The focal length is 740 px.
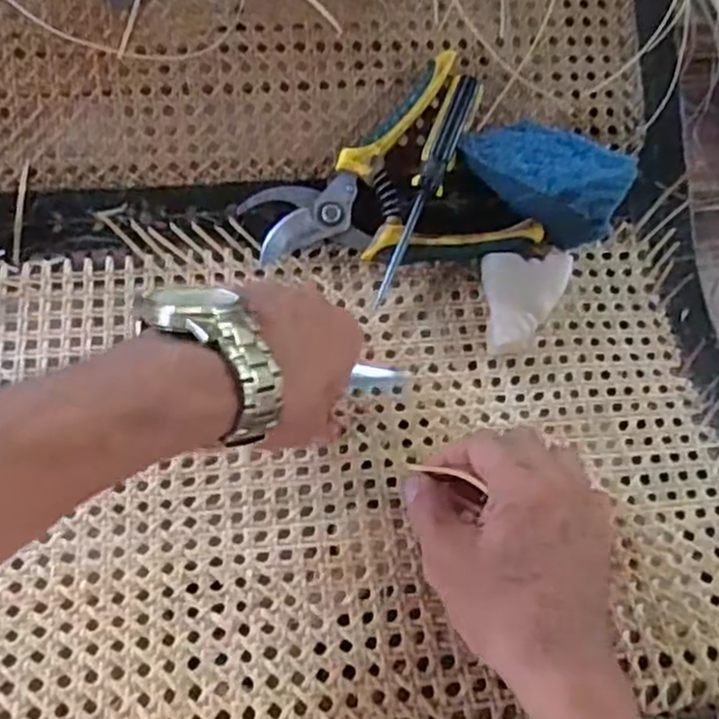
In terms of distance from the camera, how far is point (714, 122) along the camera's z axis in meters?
1.393

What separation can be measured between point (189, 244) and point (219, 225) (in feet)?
0.077

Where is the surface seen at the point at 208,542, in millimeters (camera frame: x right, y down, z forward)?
(-81, 98, 395)

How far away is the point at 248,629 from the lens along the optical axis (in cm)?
37.6

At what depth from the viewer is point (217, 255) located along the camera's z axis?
1.581 ft

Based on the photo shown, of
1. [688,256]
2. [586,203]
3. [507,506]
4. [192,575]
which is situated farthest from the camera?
[688,256]

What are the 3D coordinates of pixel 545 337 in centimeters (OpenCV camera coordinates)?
(12.2, -1.4, 48.2)

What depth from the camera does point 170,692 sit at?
14.10 inches

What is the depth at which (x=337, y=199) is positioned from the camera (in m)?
0.479

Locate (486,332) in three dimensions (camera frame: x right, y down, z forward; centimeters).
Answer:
(8.1, -1.7, 46.7)

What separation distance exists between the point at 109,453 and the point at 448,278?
0.946 ft

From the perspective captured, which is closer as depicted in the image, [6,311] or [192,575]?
[192,575]

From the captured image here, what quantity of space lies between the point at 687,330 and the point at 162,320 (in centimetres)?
36.9

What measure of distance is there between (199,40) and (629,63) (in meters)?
0.297

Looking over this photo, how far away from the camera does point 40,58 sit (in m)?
0.469

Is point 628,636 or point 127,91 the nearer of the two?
point 628,636

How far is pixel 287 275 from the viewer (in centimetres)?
48.0

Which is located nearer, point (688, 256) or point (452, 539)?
point (452, 539)

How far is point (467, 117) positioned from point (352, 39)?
95mm

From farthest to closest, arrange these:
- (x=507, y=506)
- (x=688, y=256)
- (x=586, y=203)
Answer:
(x=688, y=256)
(x=586, y=203)
(x=507, y=506)

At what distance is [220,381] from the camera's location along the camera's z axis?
284 mm

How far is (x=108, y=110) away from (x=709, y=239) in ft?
3.838

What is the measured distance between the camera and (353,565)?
1.302 feet
